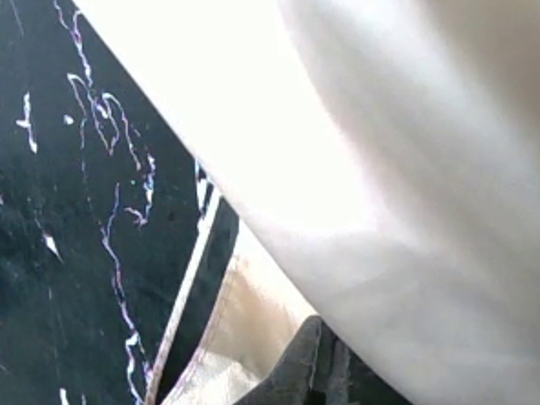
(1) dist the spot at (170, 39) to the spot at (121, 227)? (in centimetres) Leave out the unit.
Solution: 5.7
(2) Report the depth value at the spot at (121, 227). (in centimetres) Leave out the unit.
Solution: 20.0
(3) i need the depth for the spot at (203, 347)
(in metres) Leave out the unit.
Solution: 0.190
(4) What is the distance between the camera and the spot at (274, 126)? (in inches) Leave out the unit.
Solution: 5.7
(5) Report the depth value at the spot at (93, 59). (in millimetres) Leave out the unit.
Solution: 186
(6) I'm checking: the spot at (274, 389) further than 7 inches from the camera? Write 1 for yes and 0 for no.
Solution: 0
